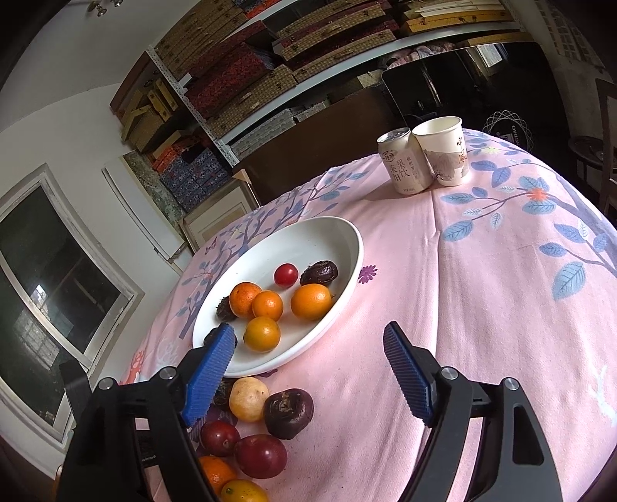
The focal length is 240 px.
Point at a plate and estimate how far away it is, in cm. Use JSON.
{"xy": [305, 243], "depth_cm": 36.4}
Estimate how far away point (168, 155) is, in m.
1.30
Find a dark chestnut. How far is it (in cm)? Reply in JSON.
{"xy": [288, 410], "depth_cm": 16.0}
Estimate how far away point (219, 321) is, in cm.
32.9
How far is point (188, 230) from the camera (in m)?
1.47
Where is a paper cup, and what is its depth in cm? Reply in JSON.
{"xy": [440, 136], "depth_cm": 22.5}
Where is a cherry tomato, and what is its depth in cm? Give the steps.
Pixel: (285, 276)
Edges: (277, 284), (295, 266)
Span in the image = sqrt((295 - 277)**2 + (284 - 266)**2) = 25 px
True span ~ 3.3 cm
Distance = focal length * true span / span in the image = 240 * 3.3 / 25 = 31.7 cm
